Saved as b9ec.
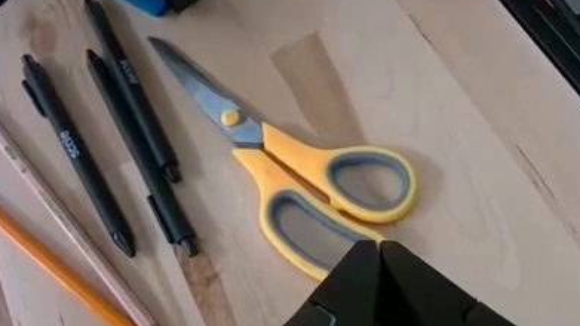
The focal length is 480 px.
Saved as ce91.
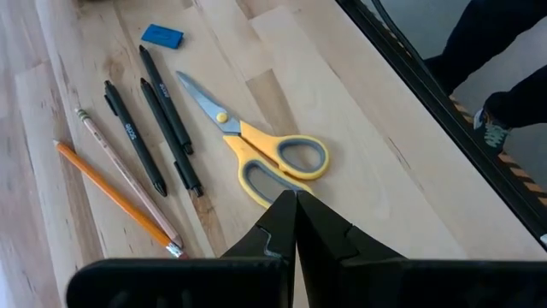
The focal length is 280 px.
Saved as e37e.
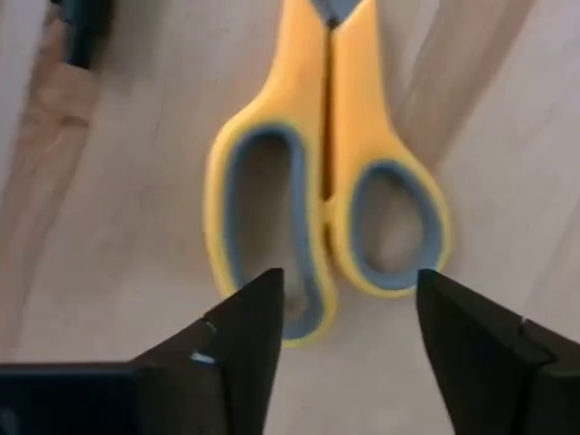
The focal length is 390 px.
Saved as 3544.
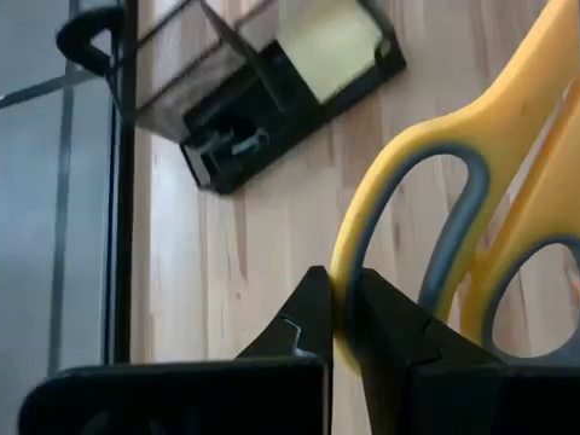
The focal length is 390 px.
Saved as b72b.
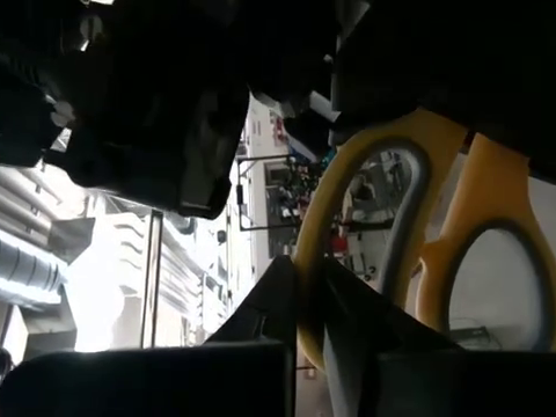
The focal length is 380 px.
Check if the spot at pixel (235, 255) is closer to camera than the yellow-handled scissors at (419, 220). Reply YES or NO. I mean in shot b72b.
NO
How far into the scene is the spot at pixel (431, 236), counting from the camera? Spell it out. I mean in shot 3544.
Twelve inches
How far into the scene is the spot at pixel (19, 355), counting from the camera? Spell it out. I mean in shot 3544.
Seventy-two inches
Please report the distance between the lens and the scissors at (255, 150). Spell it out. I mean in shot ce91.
Ten inches
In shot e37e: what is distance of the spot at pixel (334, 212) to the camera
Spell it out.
Five inches
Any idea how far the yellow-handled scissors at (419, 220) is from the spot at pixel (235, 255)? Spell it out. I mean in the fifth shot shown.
Two hundred inches
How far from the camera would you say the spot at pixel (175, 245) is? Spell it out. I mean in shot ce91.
Nine inches
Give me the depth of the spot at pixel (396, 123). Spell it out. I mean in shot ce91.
Ten inches
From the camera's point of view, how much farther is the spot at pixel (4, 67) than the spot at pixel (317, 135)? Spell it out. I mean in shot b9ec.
Two inches
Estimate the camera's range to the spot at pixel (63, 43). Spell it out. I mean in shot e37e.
Four inches
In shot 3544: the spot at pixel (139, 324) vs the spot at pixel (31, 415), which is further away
The spot at pixel (139, 324)
